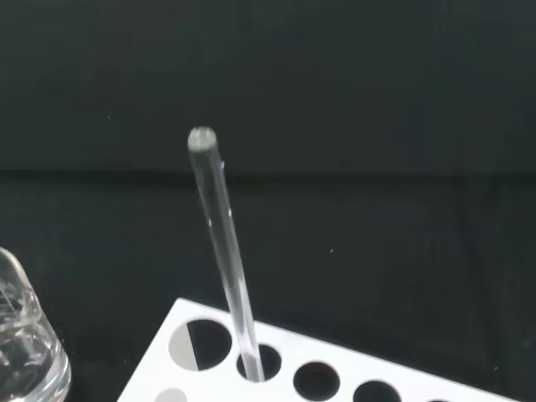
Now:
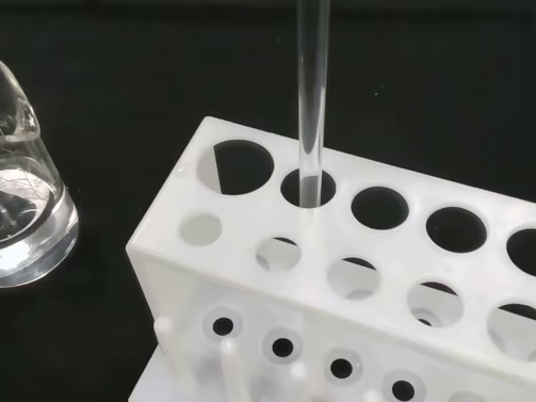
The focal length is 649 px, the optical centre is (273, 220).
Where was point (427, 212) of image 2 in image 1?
[354, 385]
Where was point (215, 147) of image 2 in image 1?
[187, 323]
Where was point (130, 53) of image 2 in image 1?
[122, 213]
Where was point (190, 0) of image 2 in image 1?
[175, 163]
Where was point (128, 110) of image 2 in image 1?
[118, 266]
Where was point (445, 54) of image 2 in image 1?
[392, 213]
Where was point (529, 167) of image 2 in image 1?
[462, 318]
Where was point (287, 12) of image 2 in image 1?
[258, 174]
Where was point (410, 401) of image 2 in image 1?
out of view
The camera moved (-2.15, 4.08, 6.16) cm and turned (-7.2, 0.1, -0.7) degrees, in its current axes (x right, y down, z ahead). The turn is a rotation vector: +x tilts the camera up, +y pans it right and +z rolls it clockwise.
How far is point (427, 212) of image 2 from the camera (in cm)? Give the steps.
Same point in image 1: (354, 385)
Lens distortion: small
With the camera's turn undone = (354, 385) rotated by (7.2, -0.1, 0.7) degrees = (349, 301)
Shift in y = 301 - 212 = 89 px
Pixels from centre = 301 - 220 = 81 px
Depth = (focal length × move down - pixels from centre × move ahead) / shift = (649 × 4.08 - 81 × 6.16) / 89 = (2647.92 - 498.96) / 89 = 2148.96 / 89 = 24.1 cm
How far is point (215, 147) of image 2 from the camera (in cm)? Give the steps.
Same point in image 1: (187, 323)
Lens distortion: small
With the camera's turn undone = (187, 323) rotated by (7.2, -0.1, 0.7) degrees = (186, 240)
Shift in y = 240 - 147 = 93 px
Pixels from centre = 240 - 220 = 20 px
Depth = (focal length × move down - pixels from centre × move ahead) / shift = (649 × 4.08 - 20 × 6.16) / 93 = (2647.92 - 123.2) / 93 = 2524.72 / 93 = 27.1 cm
